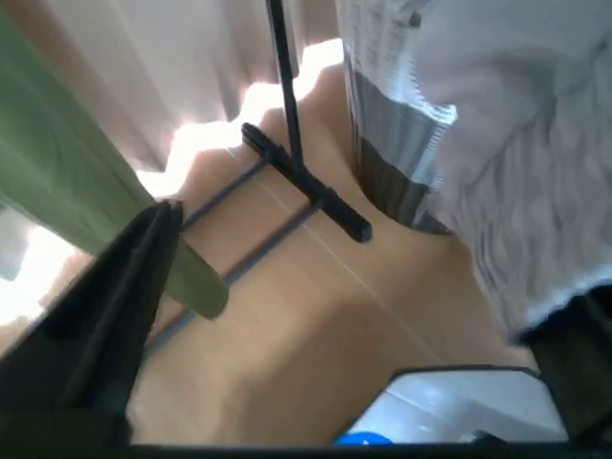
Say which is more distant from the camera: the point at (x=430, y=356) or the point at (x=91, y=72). point at (x=430, y=356)
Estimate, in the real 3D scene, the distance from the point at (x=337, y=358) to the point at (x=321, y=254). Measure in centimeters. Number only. 20.4
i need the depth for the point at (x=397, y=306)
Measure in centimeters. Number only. 78.4
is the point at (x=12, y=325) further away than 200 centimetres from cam no
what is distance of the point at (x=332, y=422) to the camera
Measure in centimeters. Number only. 70.2
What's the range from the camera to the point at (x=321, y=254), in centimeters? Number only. 83.2
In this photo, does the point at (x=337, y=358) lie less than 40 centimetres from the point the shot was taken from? no
